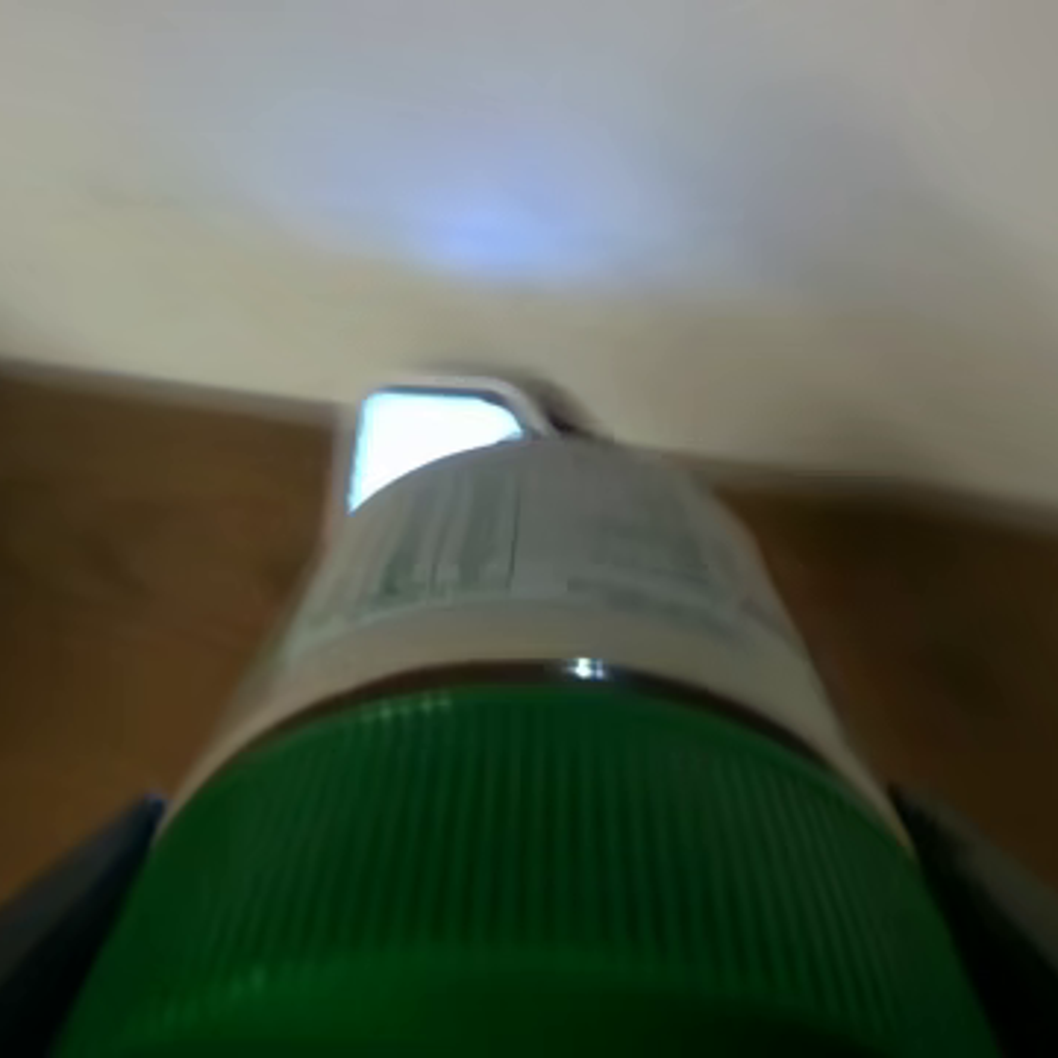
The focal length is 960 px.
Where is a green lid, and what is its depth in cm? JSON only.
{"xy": [492, 868], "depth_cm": 5.6}
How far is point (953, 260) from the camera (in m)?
0.344
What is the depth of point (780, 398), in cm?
43.3
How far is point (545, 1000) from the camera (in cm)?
5.1
